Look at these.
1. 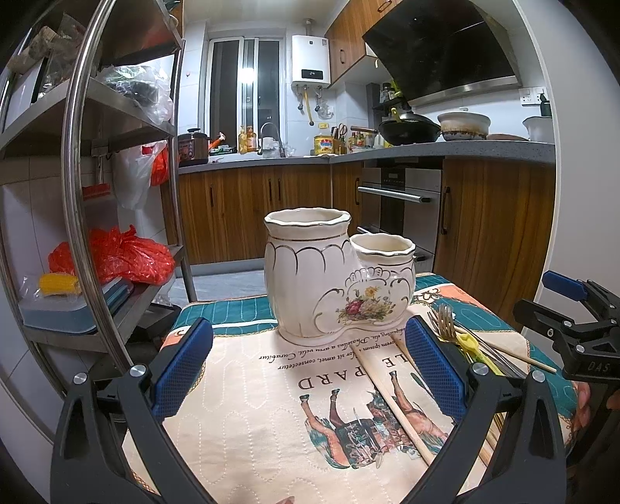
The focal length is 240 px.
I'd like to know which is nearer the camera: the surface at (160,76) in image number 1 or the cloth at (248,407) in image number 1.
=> cloth at (248,407) in image number 1
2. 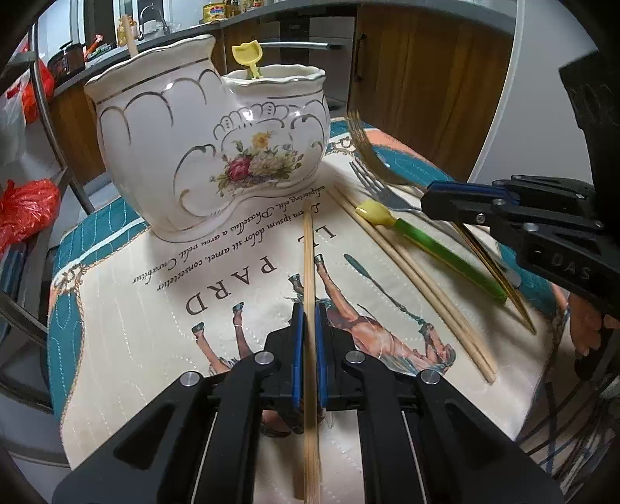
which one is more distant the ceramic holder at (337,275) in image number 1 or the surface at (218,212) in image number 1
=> surface at (218,212) in image number 1
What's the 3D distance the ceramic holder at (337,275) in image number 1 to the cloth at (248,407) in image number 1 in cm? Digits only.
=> 13.9
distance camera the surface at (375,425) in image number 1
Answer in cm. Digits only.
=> 14.2
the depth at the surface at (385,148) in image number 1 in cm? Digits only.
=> 87.5
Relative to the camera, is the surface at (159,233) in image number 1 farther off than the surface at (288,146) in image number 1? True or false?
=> false
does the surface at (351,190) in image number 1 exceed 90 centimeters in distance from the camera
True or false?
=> true
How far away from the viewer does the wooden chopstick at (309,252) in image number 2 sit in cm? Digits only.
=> 15.7
